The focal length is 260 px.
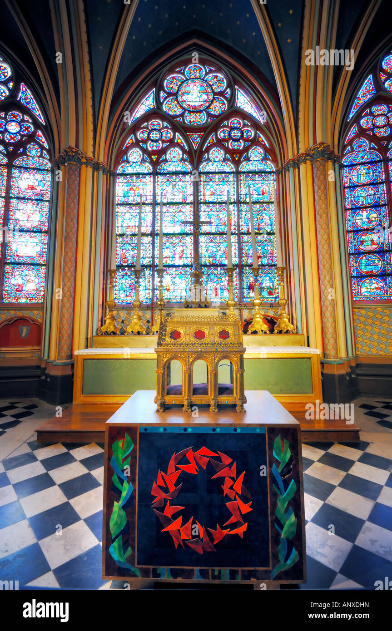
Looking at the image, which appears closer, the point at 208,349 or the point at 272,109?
the point at 208,349

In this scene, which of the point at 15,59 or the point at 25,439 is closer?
the point at 25,439

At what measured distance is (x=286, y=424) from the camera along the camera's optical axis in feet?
4.81

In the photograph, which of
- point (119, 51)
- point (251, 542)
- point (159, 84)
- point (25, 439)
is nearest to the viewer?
point (251, 542)

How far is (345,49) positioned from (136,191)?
5725mm

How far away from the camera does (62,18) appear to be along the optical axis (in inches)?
196

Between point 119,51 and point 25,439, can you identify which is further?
point 119,51

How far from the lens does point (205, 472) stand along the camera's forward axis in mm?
1499

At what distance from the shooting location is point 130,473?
4.89ft

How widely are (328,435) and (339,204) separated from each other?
5038 millimetres

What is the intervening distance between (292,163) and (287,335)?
13.4 ft

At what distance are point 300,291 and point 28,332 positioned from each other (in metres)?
6.41

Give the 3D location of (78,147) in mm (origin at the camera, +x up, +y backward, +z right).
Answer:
(3713, -5668, -2596)

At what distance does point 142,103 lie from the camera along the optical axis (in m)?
7.24

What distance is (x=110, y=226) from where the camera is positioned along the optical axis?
22.2 feet

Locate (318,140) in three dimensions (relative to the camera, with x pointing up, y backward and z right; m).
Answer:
(3.72, -5.47, 2.61)

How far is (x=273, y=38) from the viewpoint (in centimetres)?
583

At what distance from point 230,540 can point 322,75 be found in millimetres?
7901

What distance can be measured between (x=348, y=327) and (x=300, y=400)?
2.59m

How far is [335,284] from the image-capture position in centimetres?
527

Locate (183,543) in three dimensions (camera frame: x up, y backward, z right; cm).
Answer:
(-128, -145, -7)

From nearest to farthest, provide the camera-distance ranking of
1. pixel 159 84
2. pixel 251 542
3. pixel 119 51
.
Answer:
pixel 251 542
pixel 119 51
pixel 159 84

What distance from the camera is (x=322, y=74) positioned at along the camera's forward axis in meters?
5.43
